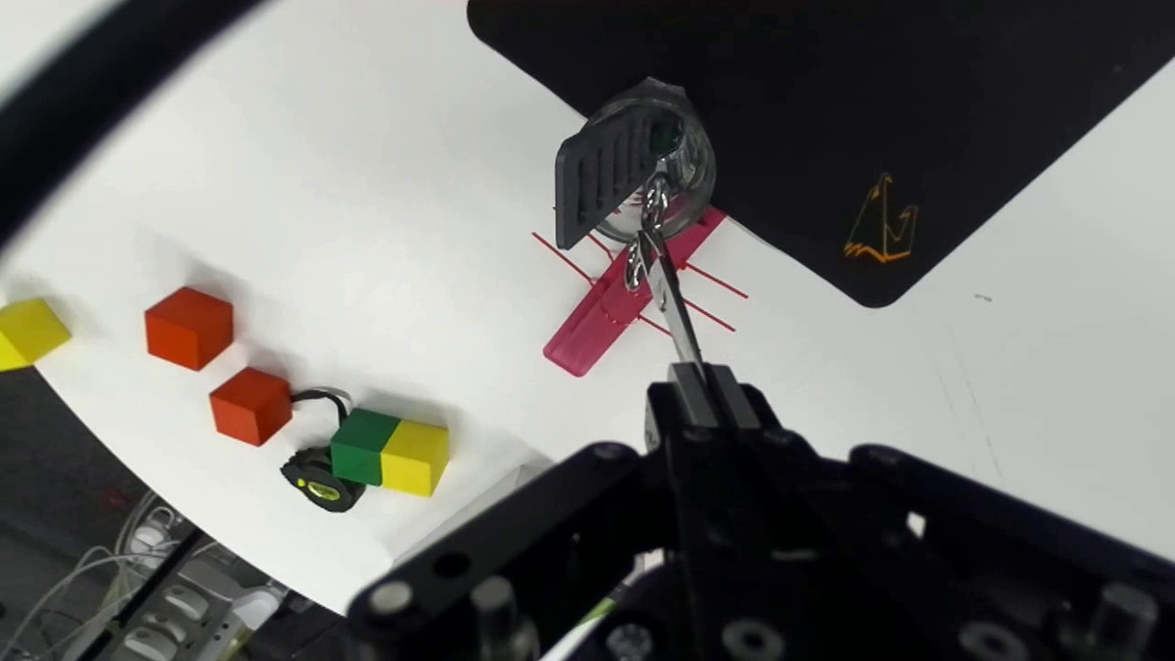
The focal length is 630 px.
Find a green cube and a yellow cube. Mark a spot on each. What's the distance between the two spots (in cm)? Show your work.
Green cube: pixel (361, 437), depth ≈ 60.0 cm
Yellow cube: pixel (414, 455), depth ≈ 58.8 cm
Difference in the image plane ≈ 5.6 cm
Depth difference = 60.0 − 58.8 = 1.2 cm
Distance = √(difference in the image plane² + depth difference²) = √(5.6² + 1.2²) = 5.7 cm
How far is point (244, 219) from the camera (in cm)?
53.2
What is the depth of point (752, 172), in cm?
43.8
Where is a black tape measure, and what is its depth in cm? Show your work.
Pixel: (332, 492)
Edge pixels: (296, 453), (350, 507)
Size in the image = √((350 − 296)² + (507 − 453)²) = 76 px
True size ≈ 7.9 cm
Distance from the camera = focal length × true size / size in the image = 630 × 7.9 / 76 = 65.5 cm
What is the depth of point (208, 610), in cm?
180.8
